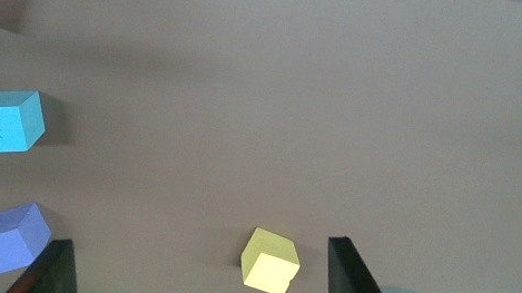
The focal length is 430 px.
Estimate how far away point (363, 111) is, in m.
0.596
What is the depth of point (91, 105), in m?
0.577
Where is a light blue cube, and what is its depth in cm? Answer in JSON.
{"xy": [9, 125], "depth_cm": 51.8}
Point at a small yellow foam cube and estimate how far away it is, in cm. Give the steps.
Pixel: (268, 259)
Edges: (243, 252), (296, 273)
Apparent span = sqrt((296 - 243)**2 + (273 - 252)**2) = 57 px
Physical span ~ 8.2 cm
Depth = focal length * physical span / apparent span = 430 * 8.2 / 57 = 61.9 cm
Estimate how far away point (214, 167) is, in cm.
61.2
